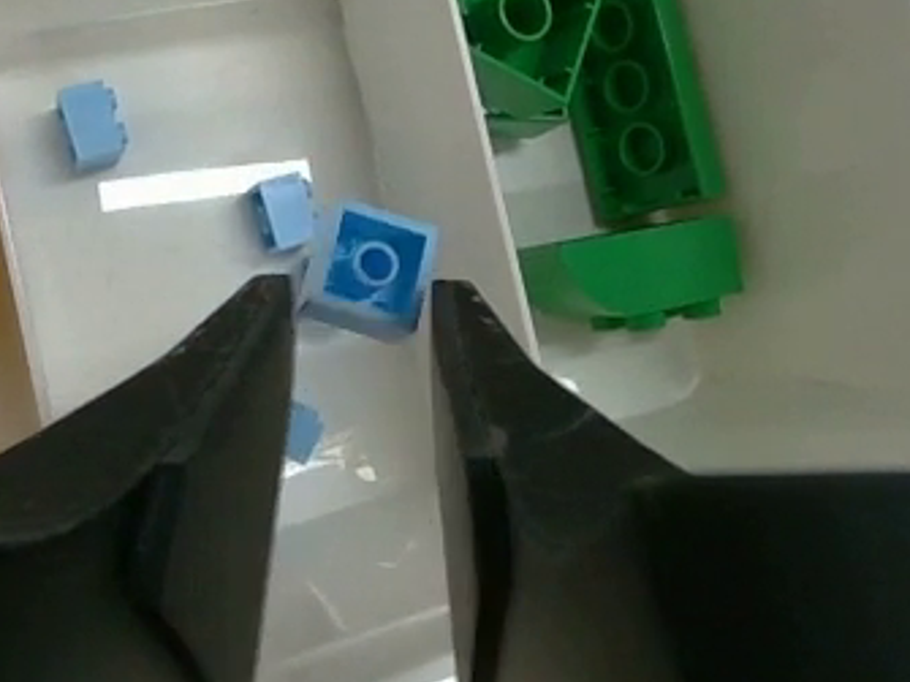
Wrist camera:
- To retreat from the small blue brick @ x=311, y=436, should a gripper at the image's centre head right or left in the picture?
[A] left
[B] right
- B
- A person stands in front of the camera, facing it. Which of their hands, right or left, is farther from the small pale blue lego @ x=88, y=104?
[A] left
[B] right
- A
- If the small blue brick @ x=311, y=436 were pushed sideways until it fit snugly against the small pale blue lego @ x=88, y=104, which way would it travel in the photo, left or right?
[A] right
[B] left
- B
